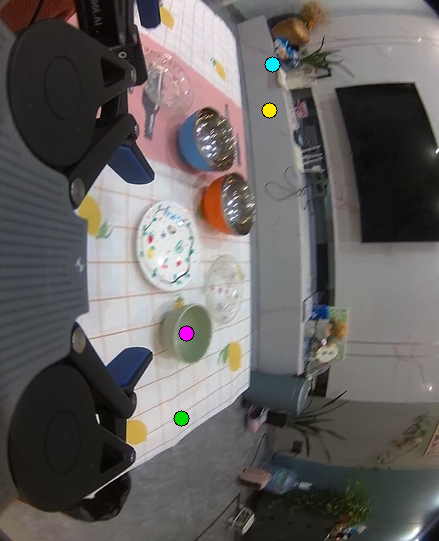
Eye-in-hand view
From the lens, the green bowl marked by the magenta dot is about 0.44 m away.
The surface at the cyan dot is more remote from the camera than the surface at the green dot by 1.08 m.
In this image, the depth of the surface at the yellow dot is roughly 1.59 m.
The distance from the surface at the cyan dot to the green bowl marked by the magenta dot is 2.13 m.
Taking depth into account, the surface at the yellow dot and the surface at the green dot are 1.92 m apart.
